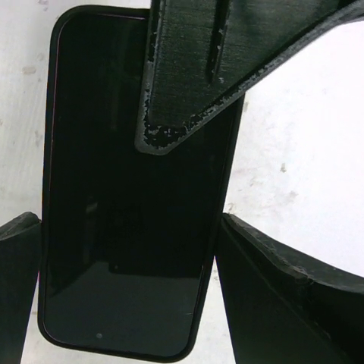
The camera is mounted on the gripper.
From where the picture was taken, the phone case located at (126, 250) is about 137 millimetres away.
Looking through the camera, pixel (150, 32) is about 110 millimetres away.
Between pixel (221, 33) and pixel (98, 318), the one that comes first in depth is pixel (221, 33).
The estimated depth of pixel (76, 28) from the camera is 114 millimetres.
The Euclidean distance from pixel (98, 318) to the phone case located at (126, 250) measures 36 millimetres.
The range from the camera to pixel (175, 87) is 117 millimetres.
